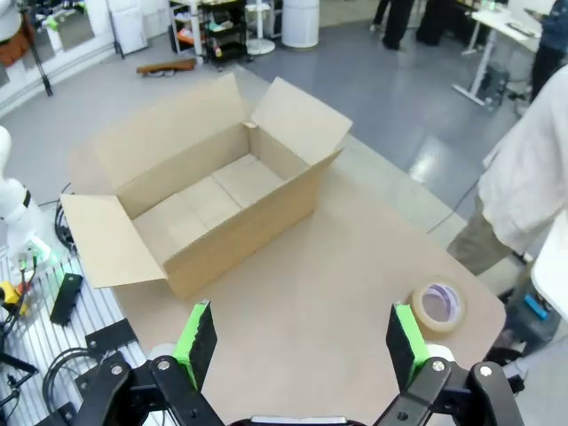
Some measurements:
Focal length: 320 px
Q1. The carton at (x=209, y=200) or the spot at pixel (x=38, y=130): which one is farther away from the camera?
A1. the spot at pixel (x=38, y=130)

Q2. The spot at pixel (x=207, y=137) or the tape roll at (x=437, y=306): which one is farther away from the camera?
A2. the spot at pixel (x=207, y=137)

Q3. The spot at pixel (x=131, y=20) or the spot at pixel (x=414, y=48): which one is farther away from the camera?
A3. the spot at pixel (x=414, y=48)

